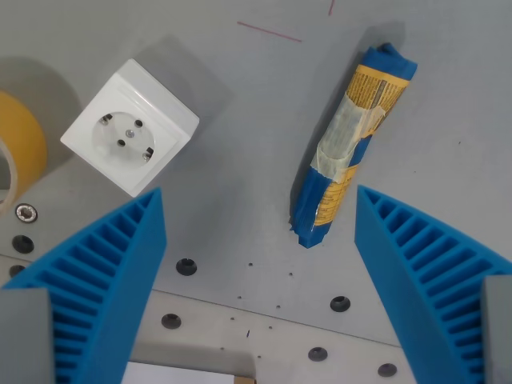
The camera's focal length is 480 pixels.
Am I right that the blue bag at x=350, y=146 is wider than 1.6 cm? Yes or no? yes
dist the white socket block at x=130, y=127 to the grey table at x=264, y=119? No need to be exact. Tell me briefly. About 10 cm.
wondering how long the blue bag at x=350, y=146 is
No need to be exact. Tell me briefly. Roughly 15 cm at its longest.
